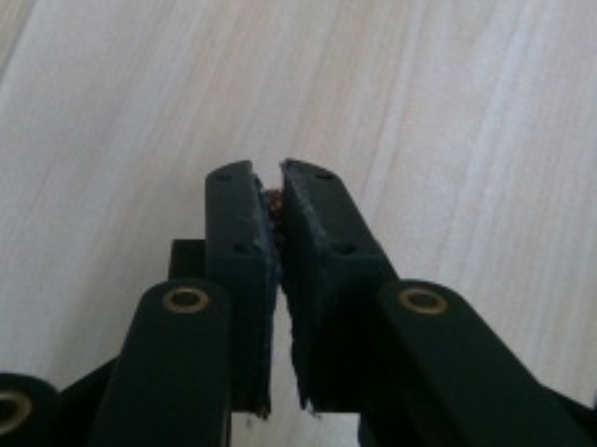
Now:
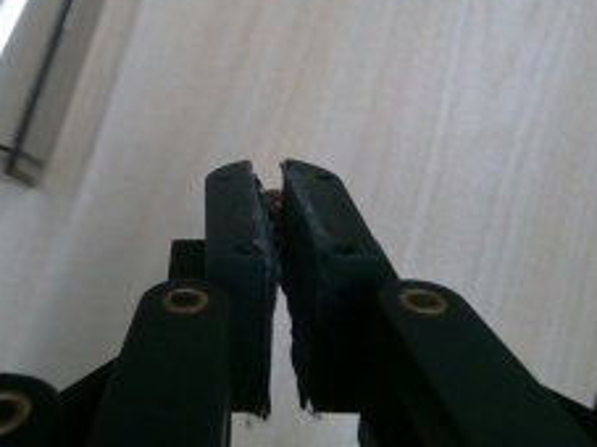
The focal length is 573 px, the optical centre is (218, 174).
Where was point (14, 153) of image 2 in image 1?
out of view
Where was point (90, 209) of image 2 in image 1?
out of view
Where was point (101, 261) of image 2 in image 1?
out of view
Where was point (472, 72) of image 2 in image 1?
[439, 29]
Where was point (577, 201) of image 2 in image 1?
[563, 182]
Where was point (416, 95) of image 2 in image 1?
[373, 55]
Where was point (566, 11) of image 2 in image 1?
out of view
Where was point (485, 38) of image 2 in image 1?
out of view
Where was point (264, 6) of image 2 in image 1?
out of view
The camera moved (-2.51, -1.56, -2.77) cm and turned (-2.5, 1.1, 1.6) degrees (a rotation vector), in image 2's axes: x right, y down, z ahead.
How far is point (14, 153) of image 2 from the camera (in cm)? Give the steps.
Same point in image 1: out of view, so can't triangulate
Depth ≈ 14.5 cm
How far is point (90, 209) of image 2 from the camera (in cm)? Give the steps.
Same point in image 1: out of view, so can't triangulate
Depth ≈ 17.5 cm
